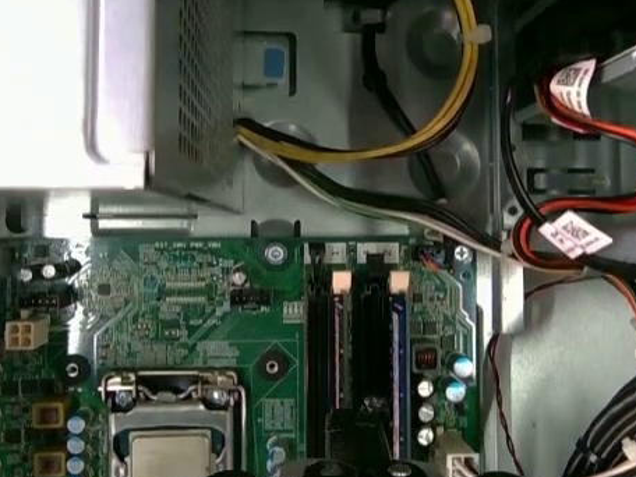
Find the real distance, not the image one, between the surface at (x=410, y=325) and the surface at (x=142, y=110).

6.5 inches.

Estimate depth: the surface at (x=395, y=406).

8.1 inches.

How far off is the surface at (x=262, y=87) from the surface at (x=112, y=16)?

6.2 inches.

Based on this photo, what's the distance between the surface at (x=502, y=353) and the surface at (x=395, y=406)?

2.3 inches.

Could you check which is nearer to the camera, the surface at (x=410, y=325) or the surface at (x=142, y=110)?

The surface at (x=142, y=110).

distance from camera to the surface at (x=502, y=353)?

9.2 inches.

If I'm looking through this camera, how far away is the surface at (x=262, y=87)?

8.8 inches.

